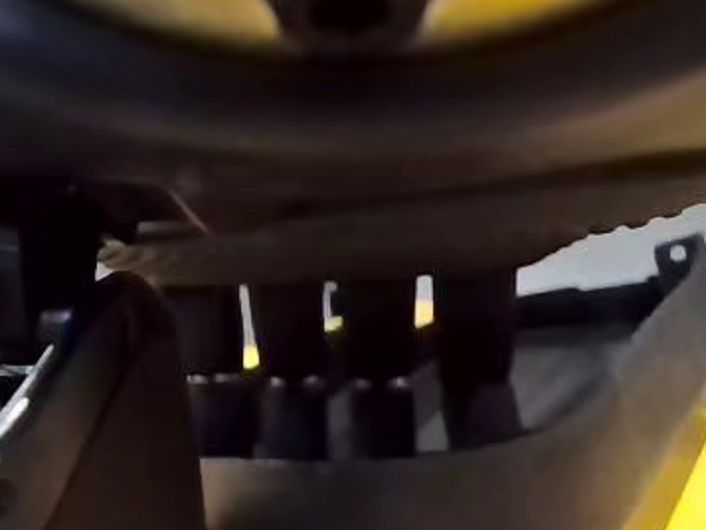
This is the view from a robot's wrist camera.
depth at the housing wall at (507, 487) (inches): 4.2
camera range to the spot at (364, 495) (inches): 3.9
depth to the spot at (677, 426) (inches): 6.6
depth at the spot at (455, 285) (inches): 4.6
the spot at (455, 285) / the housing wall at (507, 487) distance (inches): 1.5
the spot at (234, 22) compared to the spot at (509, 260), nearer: spot at (234, 22)
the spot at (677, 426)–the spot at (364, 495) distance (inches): 4.3
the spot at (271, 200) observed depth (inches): 2.3
